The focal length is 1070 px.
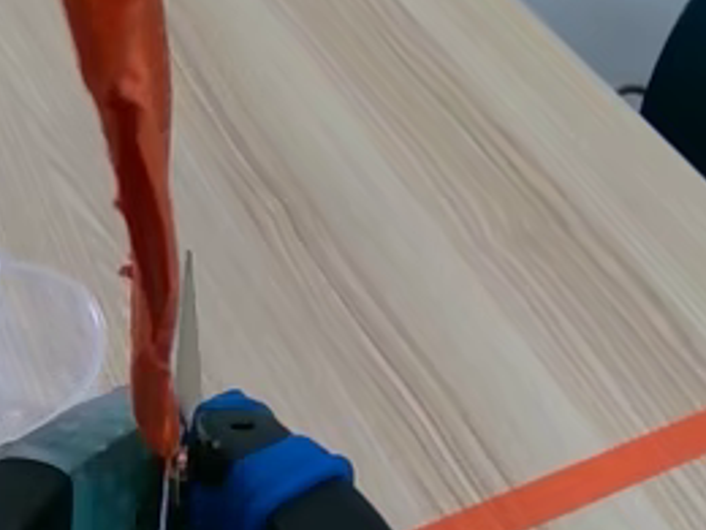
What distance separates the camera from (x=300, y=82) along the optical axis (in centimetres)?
65.5

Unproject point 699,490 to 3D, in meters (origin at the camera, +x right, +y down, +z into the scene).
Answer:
(0.151, 0.098, 0.464)

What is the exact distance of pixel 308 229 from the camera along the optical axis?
0.570 meters

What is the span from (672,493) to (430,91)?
291 millimetres

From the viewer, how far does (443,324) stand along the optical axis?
0.526 meters

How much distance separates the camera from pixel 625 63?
1260mm

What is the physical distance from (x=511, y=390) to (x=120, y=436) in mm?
407

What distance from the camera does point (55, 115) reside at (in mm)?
627

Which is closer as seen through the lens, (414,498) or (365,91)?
(414,498)

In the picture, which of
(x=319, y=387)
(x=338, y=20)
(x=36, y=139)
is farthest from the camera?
(x=338, y=20)

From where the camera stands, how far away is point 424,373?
19.87 inches

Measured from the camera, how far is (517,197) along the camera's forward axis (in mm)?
591

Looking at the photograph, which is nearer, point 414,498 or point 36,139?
point 414,498

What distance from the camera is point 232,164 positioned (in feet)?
1.977

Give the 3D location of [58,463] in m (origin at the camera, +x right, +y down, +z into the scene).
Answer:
(-0.028, 0.019, 0.099)

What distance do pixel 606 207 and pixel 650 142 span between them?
2.46 inches

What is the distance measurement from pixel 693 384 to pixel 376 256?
16.8cm

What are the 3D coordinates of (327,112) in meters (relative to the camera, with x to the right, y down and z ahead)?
(-0.016, -0.087, 0.636)

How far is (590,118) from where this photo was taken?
2.098 feet

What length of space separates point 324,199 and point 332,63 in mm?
120

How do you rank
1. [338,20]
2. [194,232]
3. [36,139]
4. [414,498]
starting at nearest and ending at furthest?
[414,498] < [194,232] < [36,139] < [338,20]

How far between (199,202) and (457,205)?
139 millimetres
